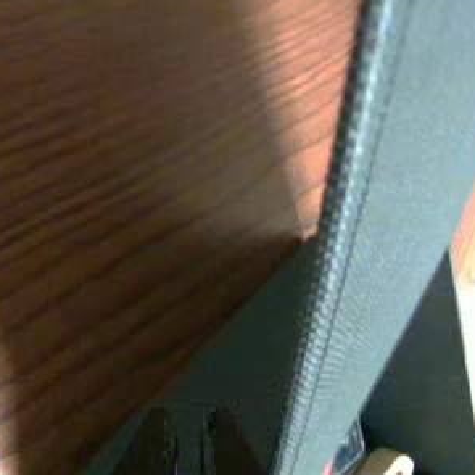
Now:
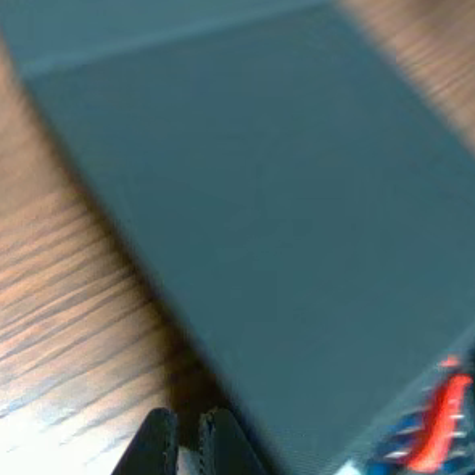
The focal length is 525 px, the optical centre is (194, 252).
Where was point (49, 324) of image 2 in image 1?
out of view
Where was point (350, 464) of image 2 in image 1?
out of view
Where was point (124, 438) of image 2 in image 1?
out of view
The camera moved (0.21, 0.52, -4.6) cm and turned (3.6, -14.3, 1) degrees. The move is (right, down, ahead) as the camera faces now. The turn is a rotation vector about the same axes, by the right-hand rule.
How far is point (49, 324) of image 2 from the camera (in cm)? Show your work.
In image 1: out of view, so can't triangulate
Estimated depth ≈ 20.1 cm
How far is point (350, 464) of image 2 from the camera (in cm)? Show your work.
In image 1: out of view, so can't triangulate
Estimated depth ≈ 17.5 cm
